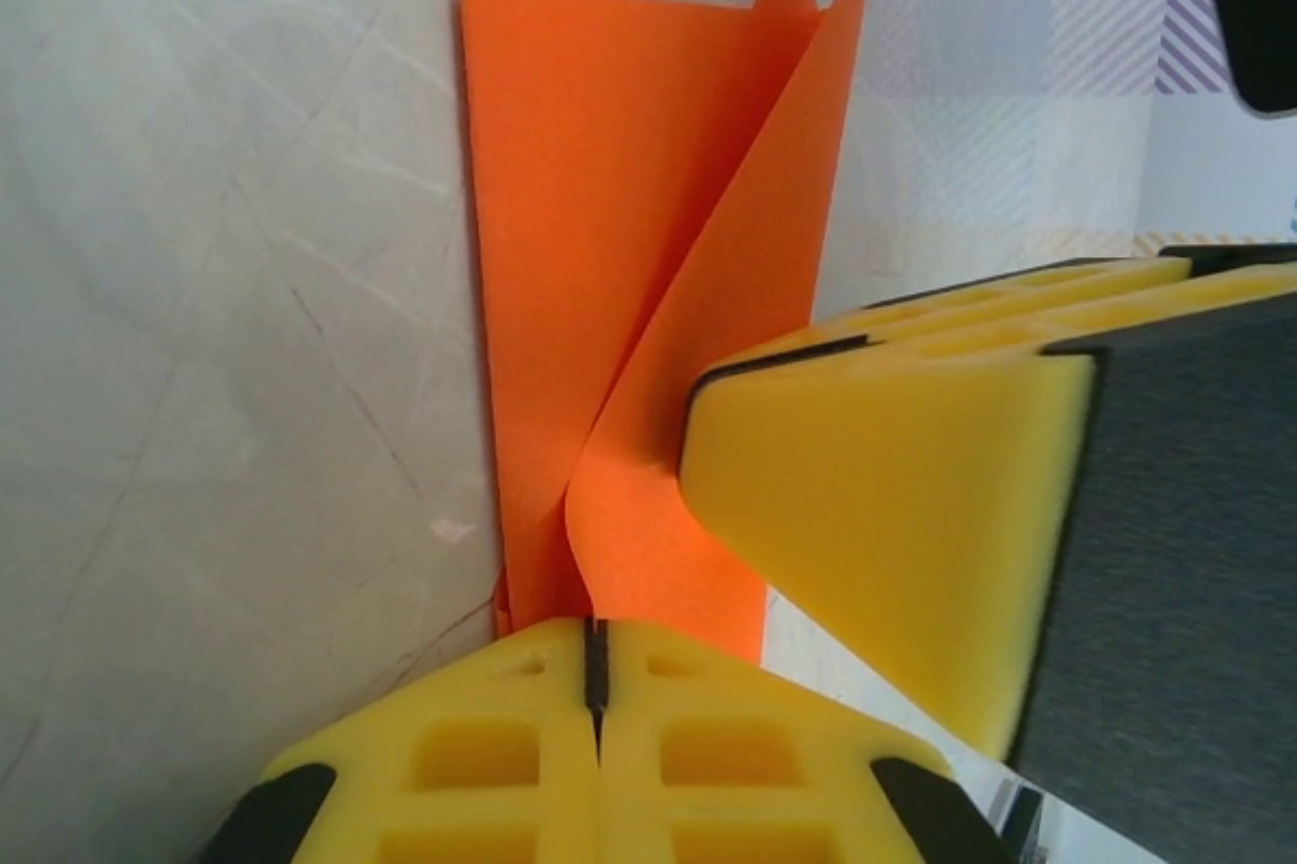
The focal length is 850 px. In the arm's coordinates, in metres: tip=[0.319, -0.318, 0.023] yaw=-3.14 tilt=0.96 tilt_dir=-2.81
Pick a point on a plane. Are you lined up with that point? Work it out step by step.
Plane: at (605, 215)
Spot straight below the gripper: (599, 669)
Offset right in the image: about 0.006 m
Offset up in the image: about 0.048 m
Image right, in the arm's axes = (cos(yaw), sin(yaw)) = (cos(-3.14), sin(-3.14)) = (-1.000, -0.002)
Image up, in the arm's axes = (-sin(yaw), cos(yaw)) = (0.002, -1.000)
Move = offset right * image right + offset up * image up = 0.006 * (-1.000, -0.002) + 0.048 * (0.002, -1.000) = (-0.006, -0.048) m
Target = tip + move = (0.319, -0.318) + (-0.006, -0.048) = (0.313, -0.366) m
Distance to move = sqrt((-0.006)^2 + (-0.048)^2) = 0.048 m
Lined up (within 0.02 m)? 0.048 >= 0.02, so no
